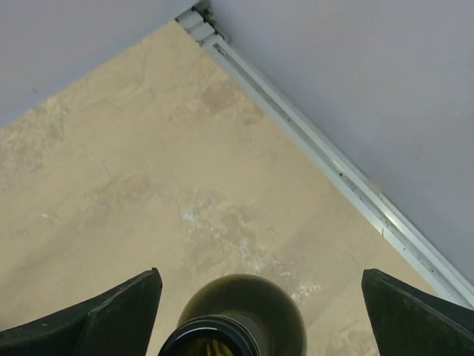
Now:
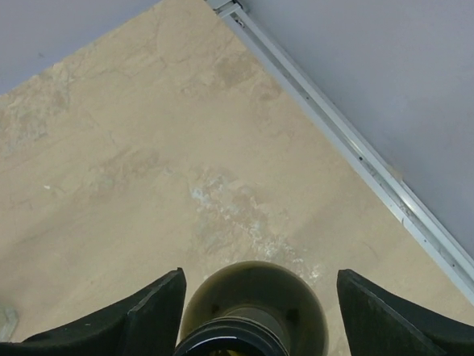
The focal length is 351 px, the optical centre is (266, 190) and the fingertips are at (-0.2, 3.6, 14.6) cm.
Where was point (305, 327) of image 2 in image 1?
[285, 331]
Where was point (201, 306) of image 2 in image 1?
[192, 314]
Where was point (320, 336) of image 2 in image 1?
[299, 339]
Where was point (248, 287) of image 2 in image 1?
[234, 297]
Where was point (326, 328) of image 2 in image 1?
[304, 334]
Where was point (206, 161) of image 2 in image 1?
[195, 183]
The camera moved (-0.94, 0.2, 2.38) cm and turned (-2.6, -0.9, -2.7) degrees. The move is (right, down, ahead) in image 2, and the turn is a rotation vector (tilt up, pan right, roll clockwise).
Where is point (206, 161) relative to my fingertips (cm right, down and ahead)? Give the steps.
Same point in image 1: (195, 183)
Lens distortion: small
Corrected for the turn = (195, 183) rotated by (2.6, 0.9, 2.7) degrees = (201, 164)
Parallax in x = 201 − 206 = -5 px, too small to triangulate
Depth by eye ≈ 39.4 cm
Right of the camera = (x − centre x) × depth / focal length = (206 − 266) × 39.4 / 351 = -6.7 cm
Down from the camera = (y − centre y) × depth / focal length = (161 − 190) × 39.4 / 351 = -3.3 cm
Offset = (right, down, depth) − fingertips = (-6.7, -3.3, 39.4) − (-0.2, 3.6, 14.6) = (-6.5, -6.9, 24.8) cm
Would the fingertips close on that exact spot? no
